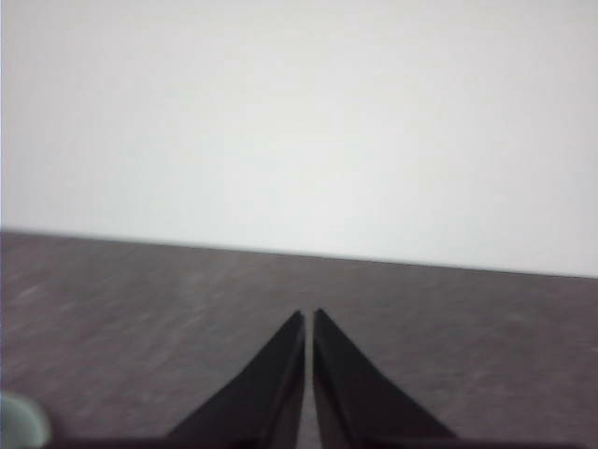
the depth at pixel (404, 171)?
About 71.0 centimetres.
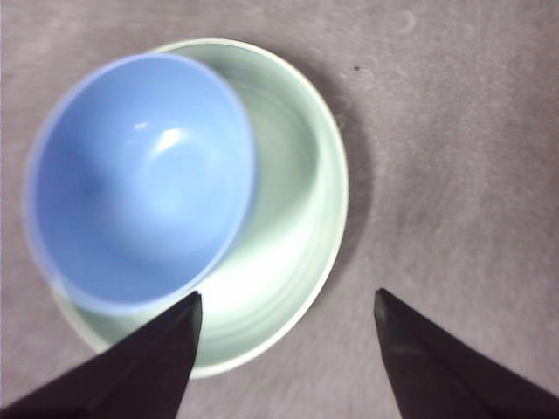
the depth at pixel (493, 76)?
About 22.5 centimetres.
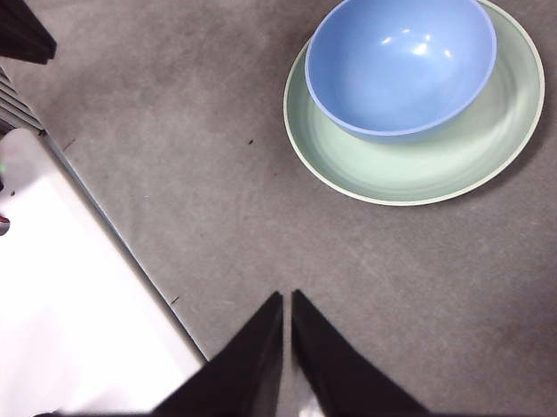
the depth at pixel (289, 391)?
About 29.9 centimetres.
